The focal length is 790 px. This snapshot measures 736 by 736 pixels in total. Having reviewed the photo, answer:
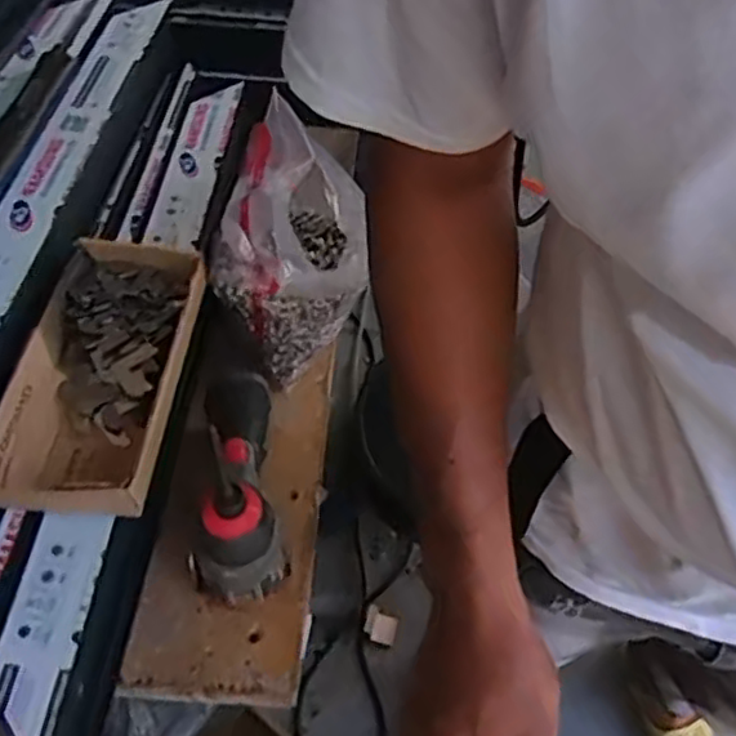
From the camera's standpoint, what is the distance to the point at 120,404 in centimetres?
52.1

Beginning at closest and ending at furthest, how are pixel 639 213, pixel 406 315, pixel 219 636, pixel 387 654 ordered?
pixel 639 213, pixel 406 315, pixel 219 636, pixel 387 654

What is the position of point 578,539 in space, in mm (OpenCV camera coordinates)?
(126, 102, 475)

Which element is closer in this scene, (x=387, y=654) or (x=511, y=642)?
(x=511, y=642)

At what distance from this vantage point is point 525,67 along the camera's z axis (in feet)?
0.76

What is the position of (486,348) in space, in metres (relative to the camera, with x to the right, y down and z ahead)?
(0.061, -0.010, 0.402)

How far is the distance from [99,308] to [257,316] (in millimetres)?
130

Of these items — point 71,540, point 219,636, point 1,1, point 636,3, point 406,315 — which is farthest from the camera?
point 1,1

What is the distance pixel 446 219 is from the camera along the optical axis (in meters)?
0.38

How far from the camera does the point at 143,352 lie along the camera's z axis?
0.54 meters

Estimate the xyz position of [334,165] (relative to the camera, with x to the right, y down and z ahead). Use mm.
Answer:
(-28, -166, 634)

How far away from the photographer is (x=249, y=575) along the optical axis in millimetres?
513

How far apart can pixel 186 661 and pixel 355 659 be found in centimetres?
68.3

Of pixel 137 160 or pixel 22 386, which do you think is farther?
pixel 137 160

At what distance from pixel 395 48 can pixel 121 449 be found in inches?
12.48

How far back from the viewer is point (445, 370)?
15.75 inches

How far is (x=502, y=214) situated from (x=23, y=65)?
454mm

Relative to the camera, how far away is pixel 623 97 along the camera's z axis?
21.1cm

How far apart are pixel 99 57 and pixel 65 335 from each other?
0.26 metres

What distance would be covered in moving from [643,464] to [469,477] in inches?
3.74

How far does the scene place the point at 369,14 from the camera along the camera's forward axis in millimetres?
292

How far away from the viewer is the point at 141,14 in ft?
2.26

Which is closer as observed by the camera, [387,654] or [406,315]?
[406,315]
